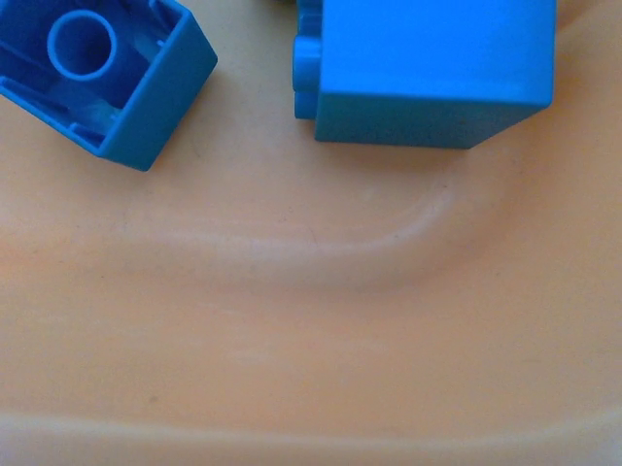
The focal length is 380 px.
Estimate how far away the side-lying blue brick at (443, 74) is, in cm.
6.3
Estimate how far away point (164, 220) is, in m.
0.09
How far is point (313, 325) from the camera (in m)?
0.09
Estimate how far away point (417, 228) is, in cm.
9.4
